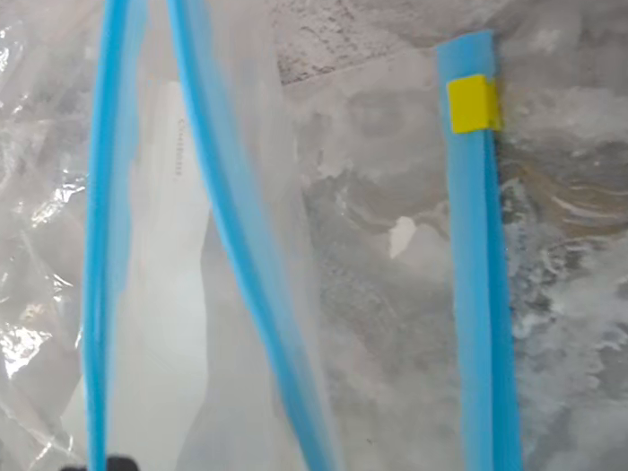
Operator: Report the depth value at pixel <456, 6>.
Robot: I'd say 0.198 meters.
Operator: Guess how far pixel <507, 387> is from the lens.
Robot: 0.194 meters.
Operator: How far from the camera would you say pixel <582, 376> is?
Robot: It's roughly 0.185 meters from the lens.
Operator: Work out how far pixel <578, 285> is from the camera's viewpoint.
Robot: 0.184 meters.
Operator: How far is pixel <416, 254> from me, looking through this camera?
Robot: Looks like 0.209 meters.
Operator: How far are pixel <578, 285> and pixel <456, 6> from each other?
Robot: That's roughly 0.077 meters.
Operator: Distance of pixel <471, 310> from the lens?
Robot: I'd say 0.196 meters.
